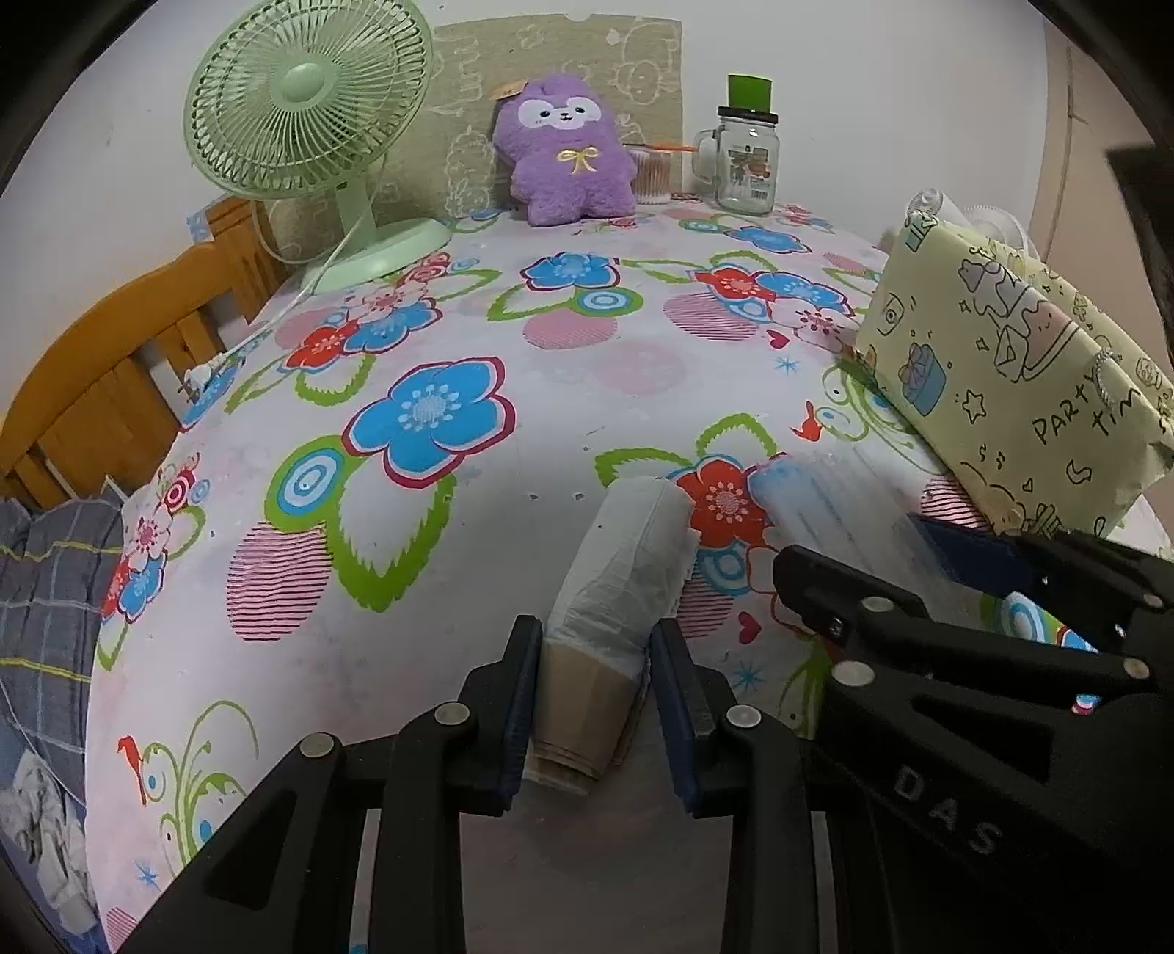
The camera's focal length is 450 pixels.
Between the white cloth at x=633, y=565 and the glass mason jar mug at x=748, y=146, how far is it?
The Euclidean distance from the glass mason jar mug at x=748, y=146 to the white cloth at x=633, y=565 measures 52.7 centimetres.
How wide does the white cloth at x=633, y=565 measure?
A gripper closing on the white cloth at x=633, y=565 needs an opening of about 3.2 centimetres.
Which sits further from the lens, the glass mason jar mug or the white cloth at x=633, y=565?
Comparing the glass mason jar mug and the white cloth at x=633, y=565, the more distant object is the glass mason jar mug.
